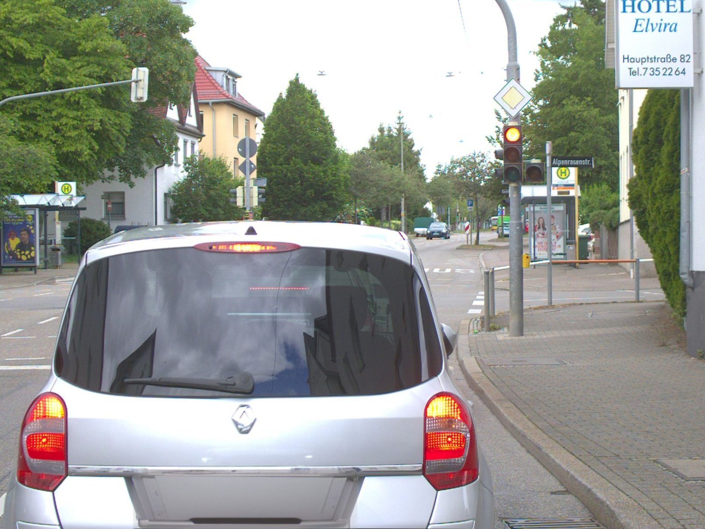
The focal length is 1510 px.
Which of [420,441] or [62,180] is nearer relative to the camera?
[420,441]

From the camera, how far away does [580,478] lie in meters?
9.00

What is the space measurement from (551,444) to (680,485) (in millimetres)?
1916

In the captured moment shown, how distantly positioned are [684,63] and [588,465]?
761cm

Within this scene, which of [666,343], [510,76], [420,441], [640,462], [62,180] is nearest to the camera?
[420,441]

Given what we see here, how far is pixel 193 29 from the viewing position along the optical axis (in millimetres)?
69885

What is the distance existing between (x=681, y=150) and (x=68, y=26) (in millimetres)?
49454

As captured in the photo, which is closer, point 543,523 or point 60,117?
point 543,523

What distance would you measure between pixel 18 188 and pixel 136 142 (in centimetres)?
1596

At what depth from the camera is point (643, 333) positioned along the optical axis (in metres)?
21.0

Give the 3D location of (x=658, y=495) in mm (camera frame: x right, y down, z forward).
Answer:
(1700, 1272, 8416)

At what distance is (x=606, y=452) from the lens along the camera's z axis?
990 cm

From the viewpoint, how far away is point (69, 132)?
2414 inches

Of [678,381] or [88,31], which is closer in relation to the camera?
[678,381]

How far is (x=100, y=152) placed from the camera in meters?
61.3

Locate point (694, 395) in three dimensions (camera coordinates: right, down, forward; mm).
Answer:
(2959, 1126, 13122)

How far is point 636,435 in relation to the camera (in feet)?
35.6

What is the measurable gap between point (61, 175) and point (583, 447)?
52.7 m

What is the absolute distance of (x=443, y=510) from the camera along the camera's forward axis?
15.7ft

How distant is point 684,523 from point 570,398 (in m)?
5.60

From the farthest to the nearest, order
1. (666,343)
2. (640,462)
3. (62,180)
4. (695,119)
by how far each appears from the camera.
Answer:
(62,180) > (666,343) > (695,119) > (640,462)

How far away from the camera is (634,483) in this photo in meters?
8.74

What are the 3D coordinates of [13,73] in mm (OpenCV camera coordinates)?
(-13994, -7836, 62117)
